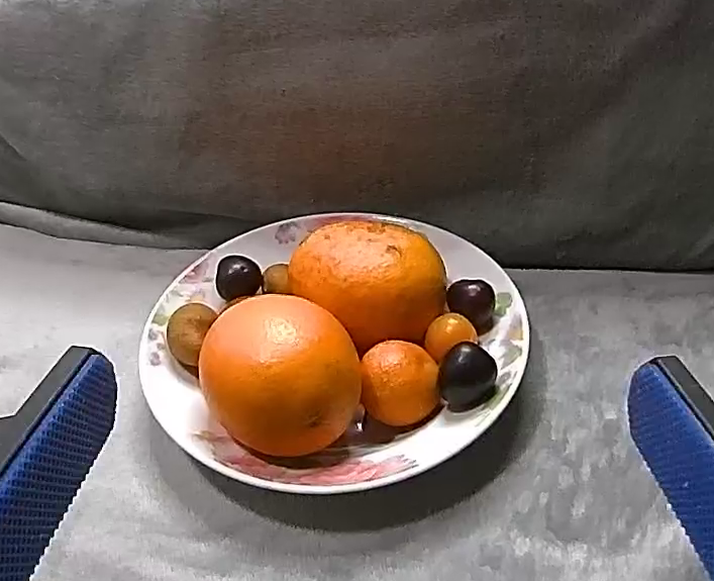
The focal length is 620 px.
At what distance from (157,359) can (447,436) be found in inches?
5.32

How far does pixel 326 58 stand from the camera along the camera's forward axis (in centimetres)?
29.0

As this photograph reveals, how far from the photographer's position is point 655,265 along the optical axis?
32.8cm

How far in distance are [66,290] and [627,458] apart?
12.76 inches

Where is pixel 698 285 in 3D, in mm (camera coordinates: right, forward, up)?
(193, 317, -4)

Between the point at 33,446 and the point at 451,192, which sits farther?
the point at 451,192

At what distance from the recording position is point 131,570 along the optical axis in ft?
0.72

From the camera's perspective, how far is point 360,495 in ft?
0.81

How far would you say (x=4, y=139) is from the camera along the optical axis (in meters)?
0.38

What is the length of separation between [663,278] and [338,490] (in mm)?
224

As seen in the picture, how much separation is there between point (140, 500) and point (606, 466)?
0.644 feet

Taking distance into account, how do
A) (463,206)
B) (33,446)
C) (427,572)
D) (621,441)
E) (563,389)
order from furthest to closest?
(463,206) > (563,389) > (621,441) > (427,572) > (33,446)

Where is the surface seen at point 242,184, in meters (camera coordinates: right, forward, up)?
(-0.065, 0.345, 0.059)

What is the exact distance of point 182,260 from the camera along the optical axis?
377 mm

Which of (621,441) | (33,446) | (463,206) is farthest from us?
(463,206)

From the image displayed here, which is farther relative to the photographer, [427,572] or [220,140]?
[220,140]

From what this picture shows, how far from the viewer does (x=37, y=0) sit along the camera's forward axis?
0.978 feet

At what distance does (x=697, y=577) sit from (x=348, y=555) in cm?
13.3

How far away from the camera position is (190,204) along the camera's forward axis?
1.204ft

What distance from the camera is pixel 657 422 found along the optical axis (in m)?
0.10

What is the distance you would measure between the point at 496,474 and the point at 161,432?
15.1 cm

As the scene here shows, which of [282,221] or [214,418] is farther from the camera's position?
[282,221]

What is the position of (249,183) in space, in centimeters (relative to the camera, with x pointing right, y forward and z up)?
(-6.1, 34.4, 6.0)
